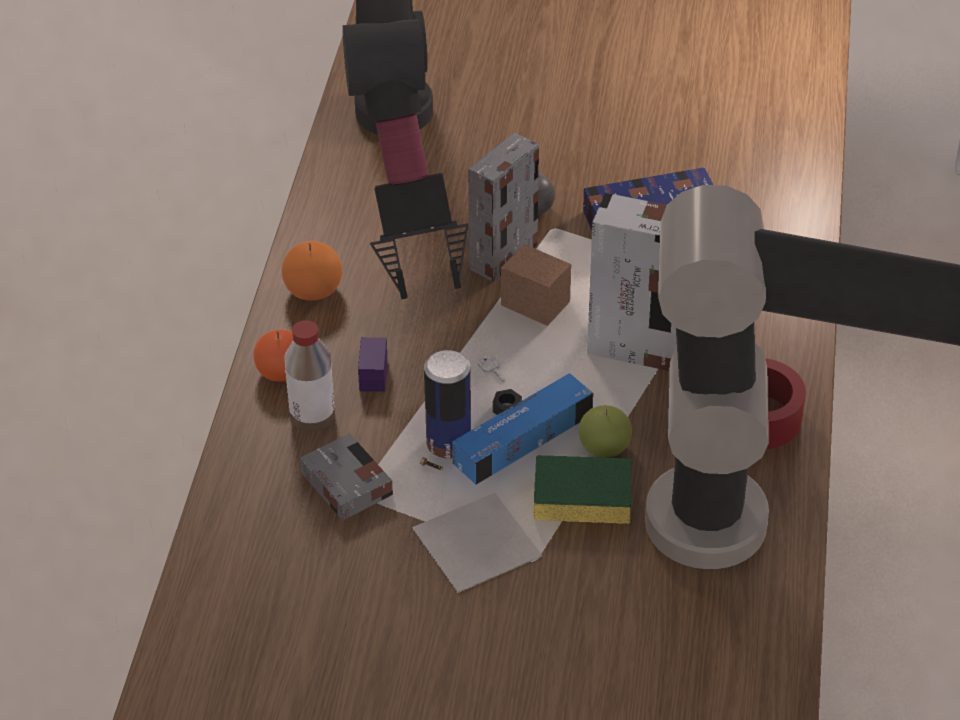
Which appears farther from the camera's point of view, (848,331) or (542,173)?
(848,331)

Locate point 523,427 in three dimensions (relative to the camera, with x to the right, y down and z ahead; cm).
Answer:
(5.1, 7.9, 246.4)

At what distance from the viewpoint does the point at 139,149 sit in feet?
14.201

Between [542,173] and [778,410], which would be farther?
[542,173]

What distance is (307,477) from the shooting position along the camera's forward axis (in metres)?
2.455

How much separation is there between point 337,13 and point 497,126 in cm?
182.1

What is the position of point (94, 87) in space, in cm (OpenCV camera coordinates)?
(-81.8, -57.8, 447.9)

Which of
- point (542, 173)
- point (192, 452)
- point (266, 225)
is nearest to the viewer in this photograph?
point (542, 173)

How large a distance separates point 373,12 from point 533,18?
660 millimetres

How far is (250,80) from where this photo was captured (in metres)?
4.494

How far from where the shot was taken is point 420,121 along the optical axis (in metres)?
2.915

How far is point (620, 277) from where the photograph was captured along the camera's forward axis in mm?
2504

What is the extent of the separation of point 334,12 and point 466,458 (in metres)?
2.417

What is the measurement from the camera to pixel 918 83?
4472 mm

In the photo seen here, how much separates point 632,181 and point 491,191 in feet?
0.861

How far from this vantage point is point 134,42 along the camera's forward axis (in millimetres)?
4594

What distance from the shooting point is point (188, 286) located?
4.029 meters
